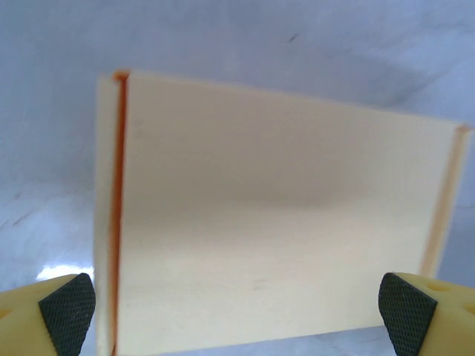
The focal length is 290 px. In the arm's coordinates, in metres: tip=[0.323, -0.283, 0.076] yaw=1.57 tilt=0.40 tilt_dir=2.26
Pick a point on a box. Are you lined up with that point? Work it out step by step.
Box: at (274, 222)
Spot straight below the gripper: (220, 263)
Gap right in the image ≈ 0.022 m
Gap up in the image ≈ 0.013 m
Image right, in the arm's axes = (cos(yaw), sin(yaw)) = (cos(1.57), sin(1.57)) = (0.001, 1.000)
Image up, in the arm's axes = (-sin(yaw), cos(yaw)) = (-1.000, 0.001)
Move = gap right * image right + gap up * image up = 0.022 * (0.001, 1.000) + 0.013 * (-1.000, 0.001) = (-0.013, 0.022) m
New position = tip + move = (0.323, -0.283) + (-0.013, 0.022) = (0.310, -0.261) m
Distance to move = sqrt((-0.013)^2 + 0.022^2) = 0.026 m
Lined up (within 0.02 m)? 0.026 >= 0.02, so no
